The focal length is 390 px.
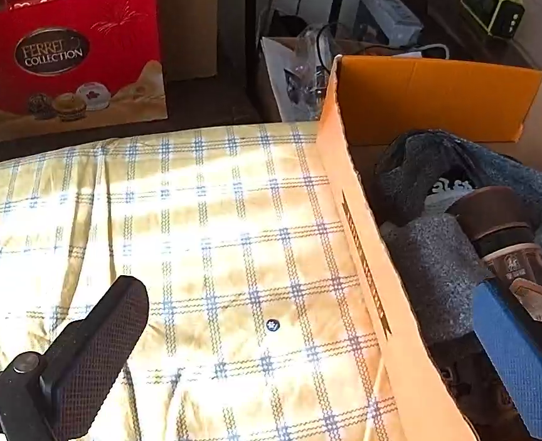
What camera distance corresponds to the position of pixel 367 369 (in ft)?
0.766

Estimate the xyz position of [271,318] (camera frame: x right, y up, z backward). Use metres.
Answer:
(0.000, -0.065, -0.250)

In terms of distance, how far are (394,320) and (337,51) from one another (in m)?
0.564

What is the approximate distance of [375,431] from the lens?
0.690 feet

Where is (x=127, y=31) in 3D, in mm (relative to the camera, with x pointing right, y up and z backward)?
(-199, 245, -451)

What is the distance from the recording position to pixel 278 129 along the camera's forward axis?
1.134ft

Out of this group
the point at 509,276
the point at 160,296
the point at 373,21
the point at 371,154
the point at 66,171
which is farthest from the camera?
the point at 373,21

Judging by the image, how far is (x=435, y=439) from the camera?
164 mm

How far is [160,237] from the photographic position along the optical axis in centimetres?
28.0

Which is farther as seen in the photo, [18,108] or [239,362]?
[18,108]

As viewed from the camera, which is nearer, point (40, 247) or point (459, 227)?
point (459, 227)

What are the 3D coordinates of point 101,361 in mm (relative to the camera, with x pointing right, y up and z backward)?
(-42, -36, -85)

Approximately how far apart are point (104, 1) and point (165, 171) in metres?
0.280

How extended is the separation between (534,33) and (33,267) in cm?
95.7

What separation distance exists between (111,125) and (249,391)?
499mm

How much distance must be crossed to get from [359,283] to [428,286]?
8.3 cm

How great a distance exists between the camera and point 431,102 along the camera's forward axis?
0.310 meters

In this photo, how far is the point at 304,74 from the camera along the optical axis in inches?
23.85

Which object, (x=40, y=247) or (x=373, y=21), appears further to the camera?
(x=373, y=21)

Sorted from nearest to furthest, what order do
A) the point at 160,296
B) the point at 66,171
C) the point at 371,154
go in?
the point at 160,296 < the point at 66,171 < the point at 371,154

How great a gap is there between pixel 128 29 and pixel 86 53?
7.0cm

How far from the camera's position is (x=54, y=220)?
0.273m

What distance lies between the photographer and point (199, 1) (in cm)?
53.2
